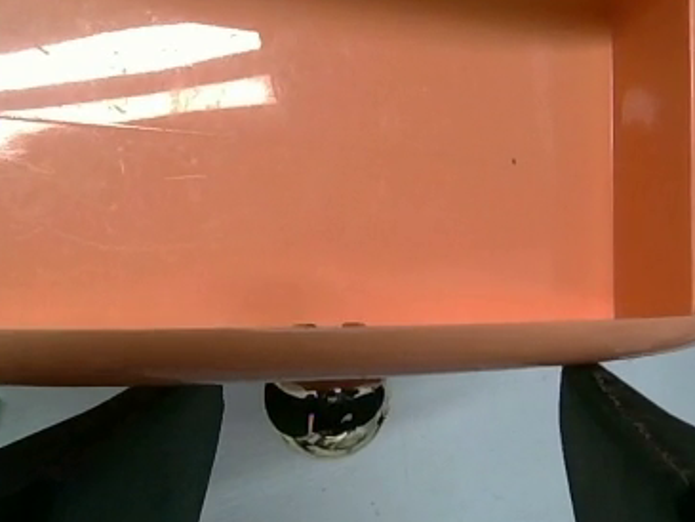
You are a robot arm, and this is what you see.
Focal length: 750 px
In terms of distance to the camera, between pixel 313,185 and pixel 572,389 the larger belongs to pixel 313,185.
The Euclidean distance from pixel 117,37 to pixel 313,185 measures 5 cm.
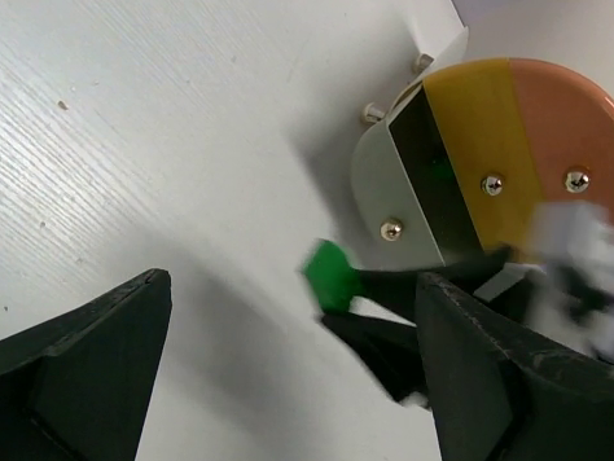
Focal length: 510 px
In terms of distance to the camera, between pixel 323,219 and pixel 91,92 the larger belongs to pixel 323,219.
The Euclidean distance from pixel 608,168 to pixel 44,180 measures 42 cm.
